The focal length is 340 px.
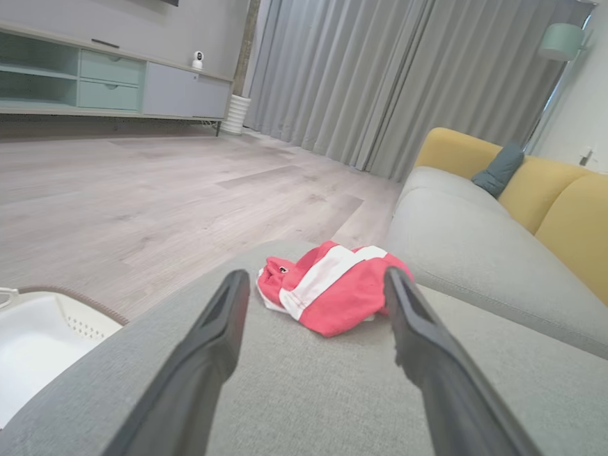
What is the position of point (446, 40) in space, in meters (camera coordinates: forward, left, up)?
(3.403, -1.408, 1.857)

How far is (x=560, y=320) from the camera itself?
0.65m

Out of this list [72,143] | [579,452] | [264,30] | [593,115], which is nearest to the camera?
[579,452]

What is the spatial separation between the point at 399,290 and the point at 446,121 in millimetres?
3928

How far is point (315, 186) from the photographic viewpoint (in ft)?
8.23

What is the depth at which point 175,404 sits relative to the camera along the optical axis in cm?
6.2

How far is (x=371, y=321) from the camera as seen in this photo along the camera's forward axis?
1.264ft

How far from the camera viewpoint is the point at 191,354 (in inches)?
2.89

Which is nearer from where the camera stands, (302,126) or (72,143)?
(72,143)

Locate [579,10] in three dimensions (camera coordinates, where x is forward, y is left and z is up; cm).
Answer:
(300.6, -250.5, 198.5)

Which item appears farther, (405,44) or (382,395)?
(405,44)

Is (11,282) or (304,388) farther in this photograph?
(11,282)

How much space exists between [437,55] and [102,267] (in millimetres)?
3645

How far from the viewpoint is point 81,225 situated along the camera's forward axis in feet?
3.69

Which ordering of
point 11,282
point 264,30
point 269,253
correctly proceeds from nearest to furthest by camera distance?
1. point 269,253
2. point 11,282
3. point 264,30

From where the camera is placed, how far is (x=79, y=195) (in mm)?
1316

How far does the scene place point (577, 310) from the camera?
0.68m

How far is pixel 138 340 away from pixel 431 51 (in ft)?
12.93

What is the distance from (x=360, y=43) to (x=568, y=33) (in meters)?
1.84

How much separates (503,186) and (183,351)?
2.62m

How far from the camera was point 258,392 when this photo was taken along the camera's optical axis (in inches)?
10.51

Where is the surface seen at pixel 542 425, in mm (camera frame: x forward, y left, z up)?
(295, -225, -186)

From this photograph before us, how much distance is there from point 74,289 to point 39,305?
0.26 meters
